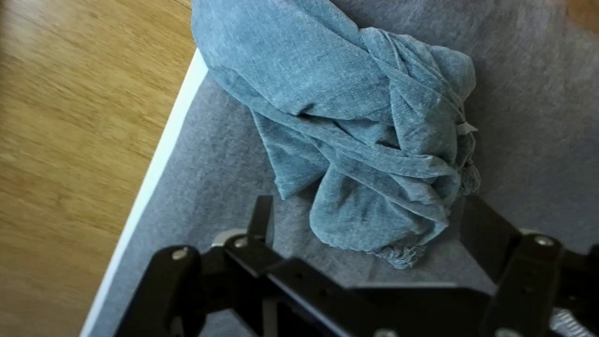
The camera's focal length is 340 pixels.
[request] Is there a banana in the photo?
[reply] No, there is no banana in the photo.
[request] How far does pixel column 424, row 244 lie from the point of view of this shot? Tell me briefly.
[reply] Somewhere near 0.872 m.
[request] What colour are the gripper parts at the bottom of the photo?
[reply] The gripper parts are black.
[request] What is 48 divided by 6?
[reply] 48 divided by 6 is 8.
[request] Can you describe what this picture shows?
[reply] A crumpled cloth with frayed edges lies on a flat sheet over a wooden surface, with a gripper in the foreground.
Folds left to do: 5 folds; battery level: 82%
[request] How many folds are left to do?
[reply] There are 5 folds left to do.
